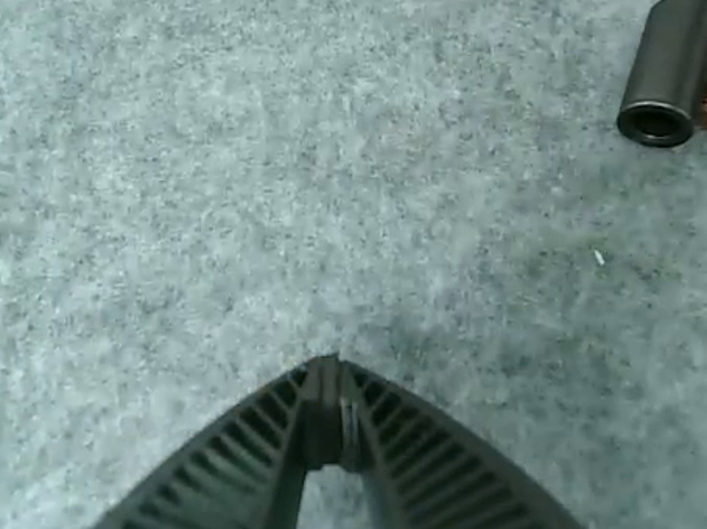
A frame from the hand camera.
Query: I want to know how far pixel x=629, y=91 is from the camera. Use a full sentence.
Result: Looking through the camera, pixel x=629, y=91 is about 168 millimeters away.
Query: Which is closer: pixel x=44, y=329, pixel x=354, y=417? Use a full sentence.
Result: In the depth comparison of pixel x=44, y=329 and pixel x=354, y=417, the closer one is pixel x=354, y=417.
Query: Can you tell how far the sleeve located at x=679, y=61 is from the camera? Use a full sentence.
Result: The sleeve located at x=679, y=61 has a depth from the camera of 165 millimeters.
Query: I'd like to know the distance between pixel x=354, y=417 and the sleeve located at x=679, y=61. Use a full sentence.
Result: The direct distance between pixel x=354, y=417 and the sleeve located at x=679, y=61 works out to 118 millimeters.
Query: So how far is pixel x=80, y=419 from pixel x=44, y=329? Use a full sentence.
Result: Between pixel x=80, y=419 and pixel x=44, y=329, the distance is 24 millimeters.
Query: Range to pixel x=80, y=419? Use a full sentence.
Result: Pixel x=80, y=419 has a depth from the camera of 164 millimeters.
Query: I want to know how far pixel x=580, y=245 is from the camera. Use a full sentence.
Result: Looking through the camera, pixel x=580, y=245 is about 169 millimeters away.
